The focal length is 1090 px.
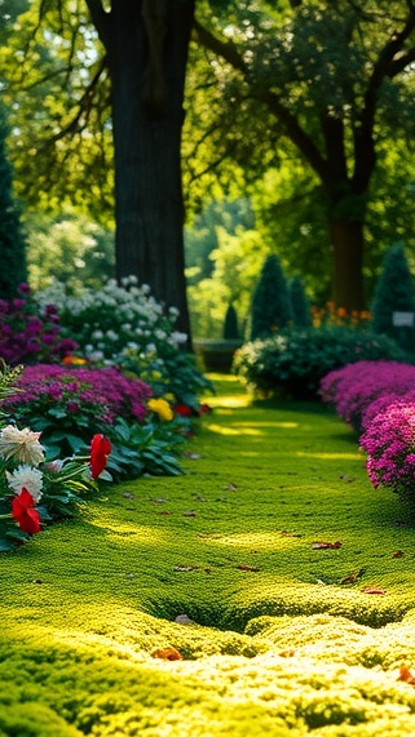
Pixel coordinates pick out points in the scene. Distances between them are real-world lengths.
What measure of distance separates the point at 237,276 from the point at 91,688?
38.8 m

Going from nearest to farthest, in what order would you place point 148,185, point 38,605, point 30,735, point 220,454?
1. point 30,735
2. point 38,605
3. point 220,454
4. point 148,185

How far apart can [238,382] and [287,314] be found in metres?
2.63

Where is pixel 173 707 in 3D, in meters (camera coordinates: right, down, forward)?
(-0.10, 1.01, 3.18)

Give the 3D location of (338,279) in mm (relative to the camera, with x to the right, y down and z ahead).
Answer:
(2679, -1816, 22886)

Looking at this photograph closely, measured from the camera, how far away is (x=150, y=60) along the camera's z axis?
13.3 metres

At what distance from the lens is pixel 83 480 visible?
673 centimetres

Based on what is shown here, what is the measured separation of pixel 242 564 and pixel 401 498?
1.98 metres

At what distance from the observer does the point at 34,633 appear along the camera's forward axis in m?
3.79

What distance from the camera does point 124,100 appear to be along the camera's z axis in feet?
45.6

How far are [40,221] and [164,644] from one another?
1746 inches

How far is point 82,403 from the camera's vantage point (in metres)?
7.67

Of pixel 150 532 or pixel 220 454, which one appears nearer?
pixel 150 532

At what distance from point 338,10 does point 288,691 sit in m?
18.1

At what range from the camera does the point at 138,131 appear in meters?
13.9

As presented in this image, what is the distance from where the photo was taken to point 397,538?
6103mm

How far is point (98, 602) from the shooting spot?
14.4 ft

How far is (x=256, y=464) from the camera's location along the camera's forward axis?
30.8 feet

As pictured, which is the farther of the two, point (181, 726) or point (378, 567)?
point (378, 567)

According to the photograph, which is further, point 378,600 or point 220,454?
point 220,454

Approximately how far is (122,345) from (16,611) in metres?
7.75

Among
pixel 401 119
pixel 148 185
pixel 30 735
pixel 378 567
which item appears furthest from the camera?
pixel 401 119

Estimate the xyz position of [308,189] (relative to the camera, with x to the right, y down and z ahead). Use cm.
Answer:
(259, -461, 2886)
